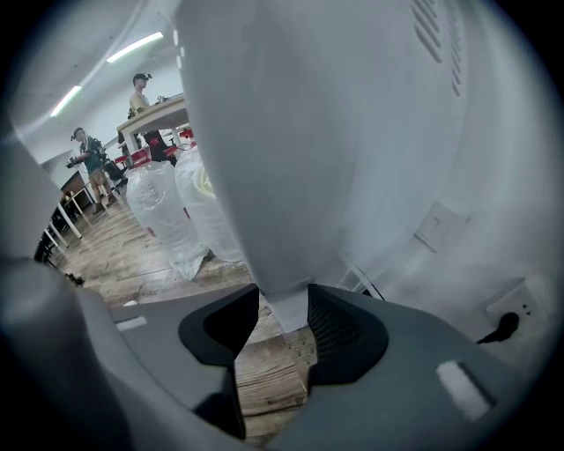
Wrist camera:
- depth reading for the point at column 196, row 204: 13.9 inches
- farther-by the point at column 194, row 219 vs the point at column 250, row 290: 12.5 inches
- the point at column 164, row 282 depth estimate: 17.8 inches
- which nearer the point at column 182, row 254 or the point at column 203, row 186: The point at column 203, row 186
- distance from camera to the point at column 191, row 150: 11.8 inches
